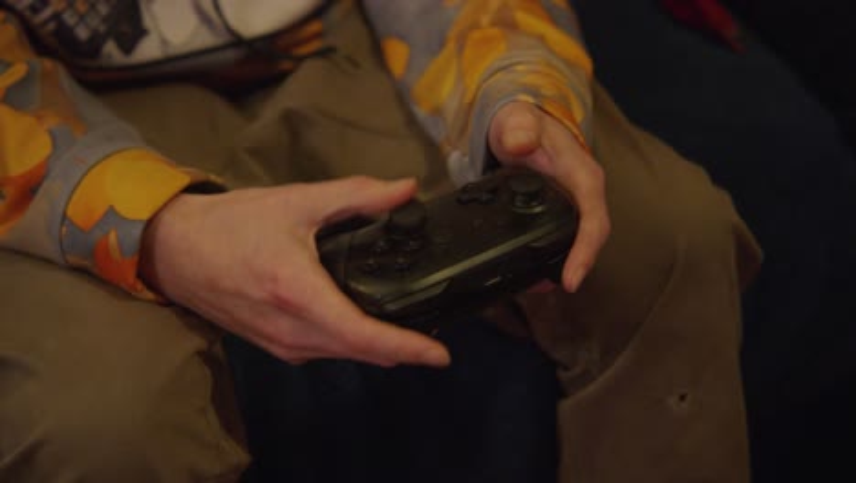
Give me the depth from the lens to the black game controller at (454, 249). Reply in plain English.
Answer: 72.6 cm or so.
